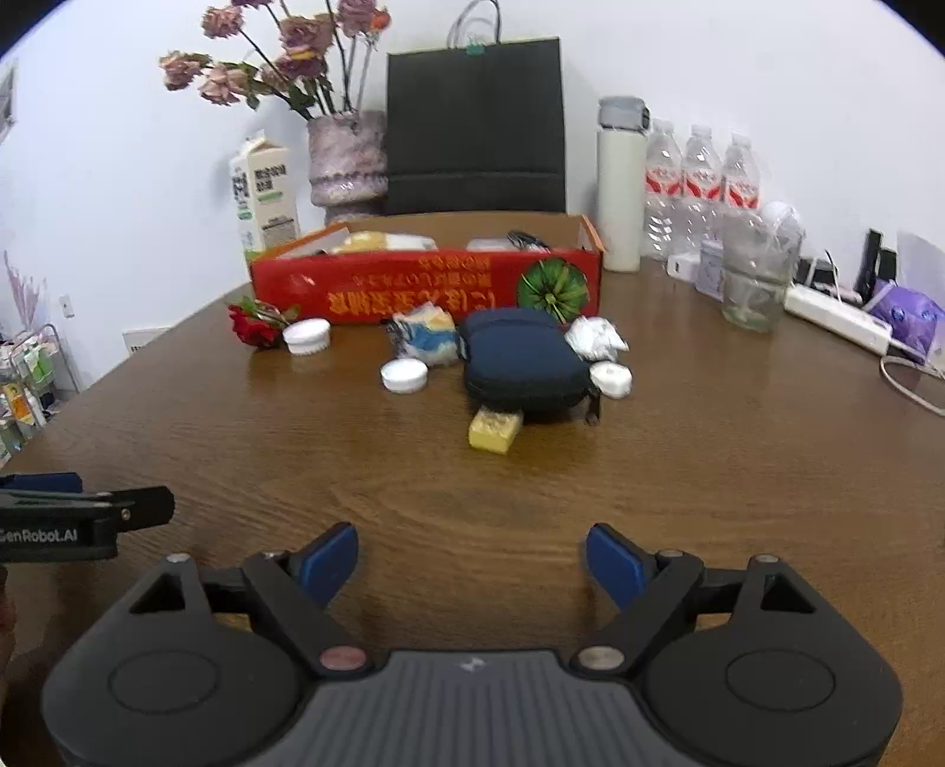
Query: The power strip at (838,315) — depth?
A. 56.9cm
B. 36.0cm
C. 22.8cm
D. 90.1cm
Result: B
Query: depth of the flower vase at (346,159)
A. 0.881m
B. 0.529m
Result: B
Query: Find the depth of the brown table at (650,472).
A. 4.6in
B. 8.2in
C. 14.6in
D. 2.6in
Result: B
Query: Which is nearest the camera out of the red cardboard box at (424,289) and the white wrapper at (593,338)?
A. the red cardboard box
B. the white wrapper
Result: B
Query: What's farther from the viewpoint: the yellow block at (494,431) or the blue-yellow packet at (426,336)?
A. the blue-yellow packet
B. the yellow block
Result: A
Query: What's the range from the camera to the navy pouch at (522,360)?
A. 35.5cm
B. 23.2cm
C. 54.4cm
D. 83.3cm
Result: B
